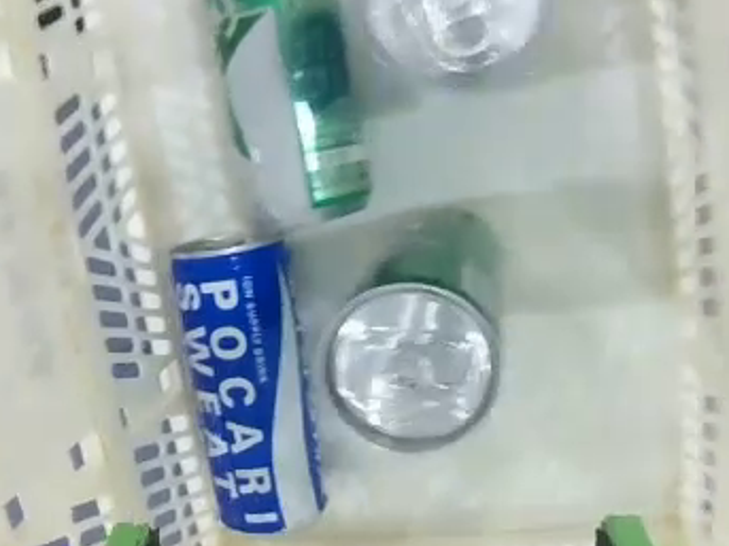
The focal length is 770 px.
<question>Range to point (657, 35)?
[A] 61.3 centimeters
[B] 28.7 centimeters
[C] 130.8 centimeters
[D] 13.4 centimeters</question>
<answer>B</answer>
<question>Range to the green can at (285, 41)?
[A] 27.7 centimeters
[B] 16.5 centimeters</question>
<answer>A</answer>
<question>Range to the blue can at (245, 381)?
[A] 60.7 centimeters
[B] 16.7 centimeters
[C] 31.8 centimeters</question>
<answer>C</answer>
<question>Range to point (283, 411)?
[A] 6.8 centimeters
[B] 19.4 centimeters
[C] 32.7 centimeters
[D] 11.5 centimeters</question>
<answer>C</answer>
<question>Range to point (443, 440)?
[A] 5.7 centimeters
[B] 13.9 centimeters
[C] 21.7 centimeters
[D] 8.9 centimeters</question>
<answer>C</answer>
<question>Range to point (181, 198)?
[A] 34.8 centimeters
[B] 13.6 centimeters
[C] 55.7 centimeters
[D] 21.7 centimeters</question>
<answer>A</answer>
